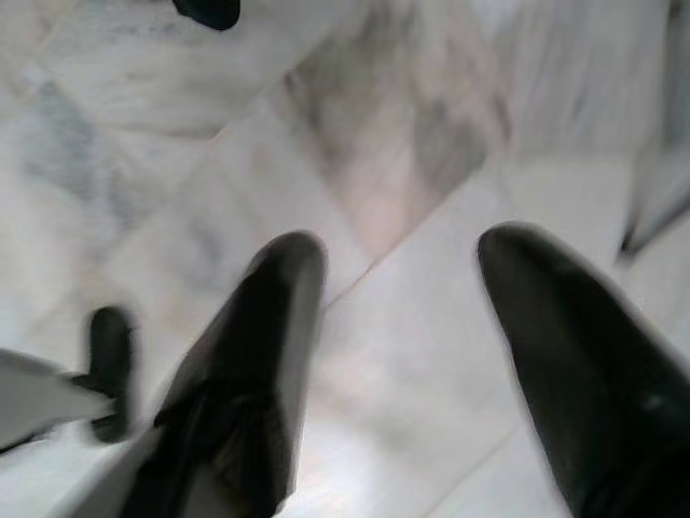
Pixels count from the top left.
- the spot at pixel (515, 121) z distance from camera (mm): 677
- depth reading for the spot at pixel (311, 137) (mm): 661
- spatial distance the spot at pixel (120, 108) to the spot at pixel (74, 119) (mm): 68
